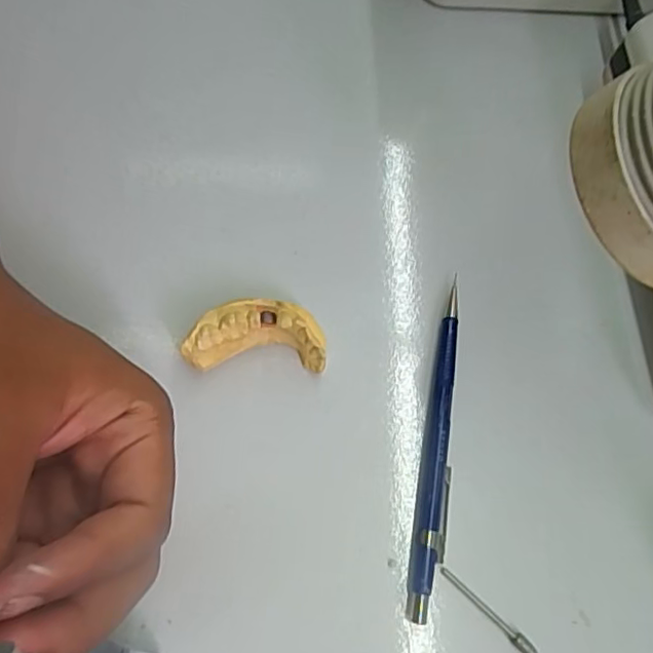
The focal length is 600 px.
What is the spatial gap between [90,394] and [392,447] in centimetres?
12.3

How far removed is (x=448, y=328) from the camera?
261 mm

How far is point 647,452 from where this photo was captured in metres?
0.250

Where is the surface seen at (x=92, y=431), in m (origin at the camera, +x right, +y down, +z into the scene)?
(-0.071, 0.032, 0.182)

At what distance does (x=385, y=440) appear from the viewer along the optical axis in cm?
24.9

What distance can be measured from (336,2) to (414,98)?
7.8 centimetres

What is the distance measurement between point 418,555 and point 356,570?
2.5 centimetres

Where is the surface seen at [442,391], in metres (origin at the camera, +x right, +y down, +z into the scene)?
(0.049, 0.027, 0.252)

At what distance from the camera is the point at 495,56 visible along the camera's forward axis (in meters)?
0.362

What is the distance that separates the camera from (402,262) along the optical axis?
276 millimetres

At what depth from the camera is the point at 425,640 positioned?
0.223 meters

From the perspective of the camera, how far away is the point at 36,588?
0.141m

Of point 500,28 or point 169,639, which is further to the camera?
point 500,28

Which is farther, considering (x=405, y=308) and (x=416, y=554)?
(x=405, y=308)

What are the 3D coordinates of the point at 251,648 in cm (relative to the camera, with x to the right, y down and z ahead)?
(-2.8, 11.9, 22.1)

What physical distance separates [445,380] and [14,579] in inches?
6.75

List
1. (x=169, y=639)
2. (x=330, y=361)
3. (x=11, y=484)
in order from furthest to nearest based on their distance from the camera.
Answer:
(x=330, y=361)
(x=169, y=639)
(x=11, y=484)

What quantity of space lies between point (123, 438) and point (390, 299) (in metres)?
0.135

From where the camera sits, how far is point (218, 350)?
245 millimetres

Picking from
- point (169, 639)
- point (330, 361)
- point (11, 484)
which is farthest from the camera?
point (330, 361)

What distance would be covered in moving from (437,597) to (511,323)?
0.188 metres

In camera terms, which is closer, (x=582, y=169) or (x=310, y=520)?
(x=582, y=169)

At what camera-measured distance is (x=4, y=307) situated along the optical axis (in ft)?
0.610
